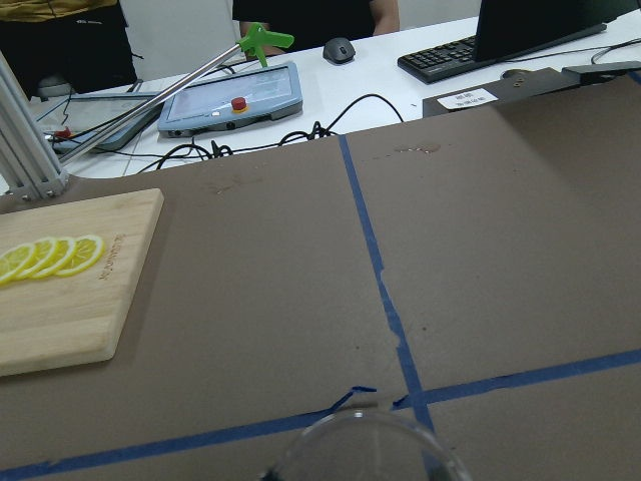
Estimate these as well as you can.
<question>Does the spot at pixel <142, 283> appear closer to the camera than the spot at pixel <440, 325> in this picture?
[1] Yes
[2] No</question>
<answer>2</answer>
<question>From this vantage point, how far off is the spot at pixel <494, 249>?
[1] 42.4 cm
[2] 64.0 cm
[3] 96.6 cm</question>
<answer>1</answer>
<question>is the spot at pixel <280, 152> more distant from the lens than the spot at pixel <430, 263>
[1] Yes
[2] No</question>
<answer>1</answer>
<question>What's the 3D distance the spot at pixel <494, 249> to the spot at pixel <280, 152>?
[1] 22.0 cm
[2] 31.1 cm</question>
<answer>2</answer>
<question>Report the point-to-point distance between the spot at pixel <430, 263> and the spot at pixel <142, 283>.
[1] 28.0 cm
[2] 58.5 cm</question>
<answer>1</answer>
<question>Give the depth of the spot at pixel <298, 282> relative to the camera.
[1] 42.8 cm
[2] 29.8 cm</question>
<answer>1</answer>
<question>Where along the depth axis is the spot at pixel <196, 335>, counting from the camera?
[1] 20.5 cm
[2] 39.8 cm</question>
<answer>2</answer>
